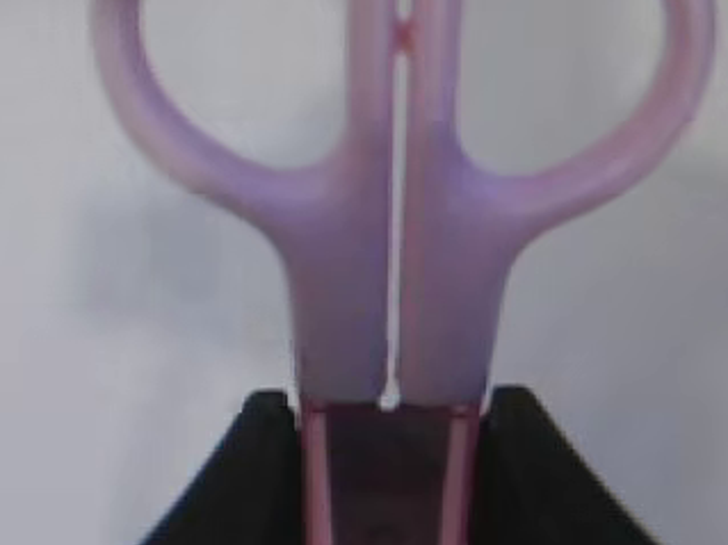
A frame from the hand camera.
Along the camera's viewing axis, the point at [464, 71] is 9.5 inches out.
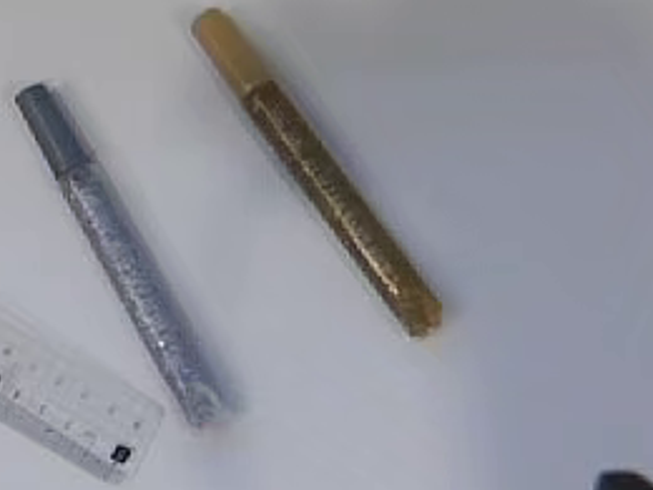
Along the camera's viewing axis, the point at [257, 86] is 15.9 inches out.
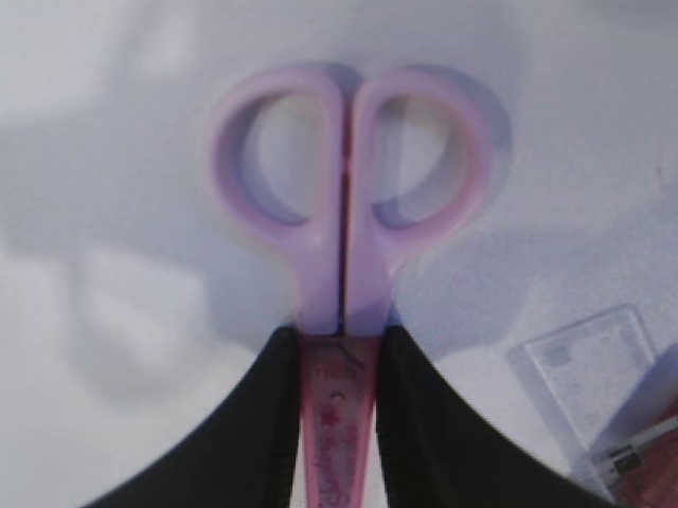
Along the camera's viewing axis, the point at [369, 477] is 5.4 inches out.
